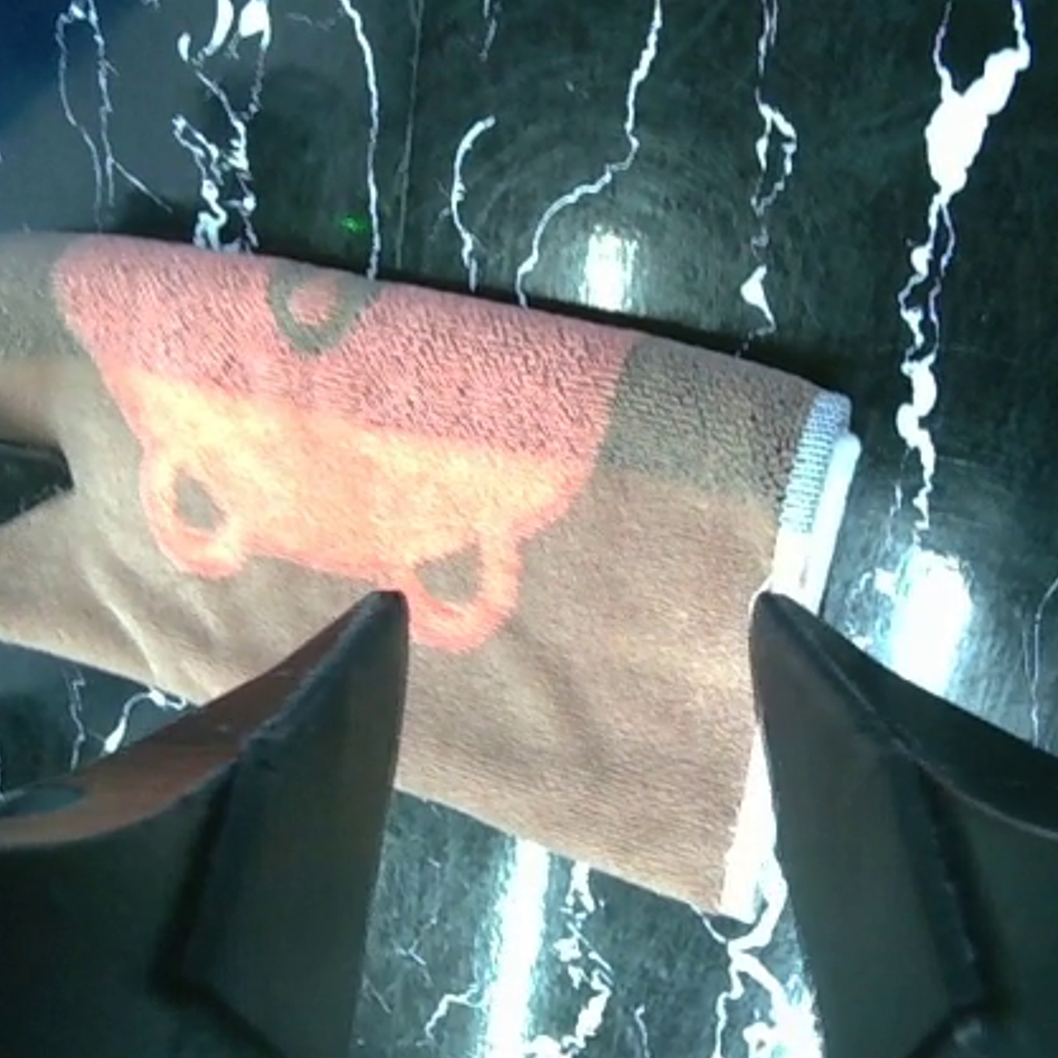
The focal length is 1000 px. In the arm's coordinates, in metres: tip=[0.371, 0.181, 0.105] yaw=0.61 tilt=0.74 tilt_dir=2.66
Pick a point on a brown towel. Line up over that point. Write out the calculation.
Brown towel: pixel (287, 437)
Going straight down, the gripper lands at: (705, 513)
Error right in the image: about -0.112 m
Error up in the image: about 0.009 m
Image right, in the arm's axes = (cos(yaw), sin(yaw)) = (cos(0.61), sin(0.61)) = (0.820, 0.573)
Image up, in the arm's axes = (-sin(yaw), cos(yaw)) = (-0.573, 0.820)
Move = error right * image right + error up * image up = -0.112 * (0.820, 0.573) + 0.009 * (-0.573, 0.820) = (-0.097, -0.057) m
Goal = tip + move = (0.371, 0.181) + (-0.097, -0.057) = (0.274, 0.124) m
Distance to move = sqrt((-0.097)^2 + (-0.057)^2) = 0.113 m
Lined up before the move (within 0.02 m)? 0.113 >= 0.02, so no
